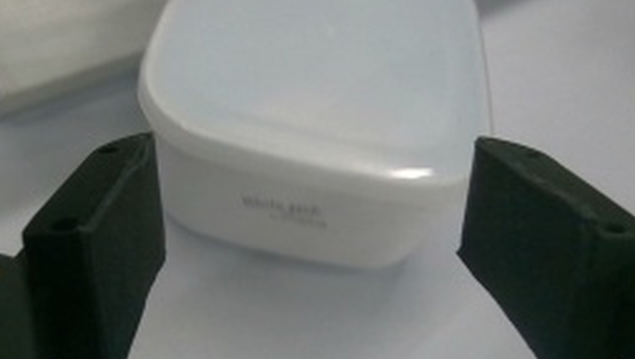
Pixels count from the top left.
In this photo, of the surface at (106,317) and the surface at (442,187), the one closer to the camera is the surface at (106,317).
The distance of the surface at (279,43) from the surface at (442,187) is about 0.071 m.
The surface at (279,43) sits 0.182 m from the camera.
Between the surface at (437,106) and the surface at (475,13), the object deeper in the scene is the surface at (475,13).
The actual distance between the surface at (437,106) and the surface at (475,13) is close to 0.060 m.
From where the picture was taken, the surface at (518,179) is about 0.098 m away.
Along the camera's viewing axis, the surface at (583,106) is 0.306 m out.
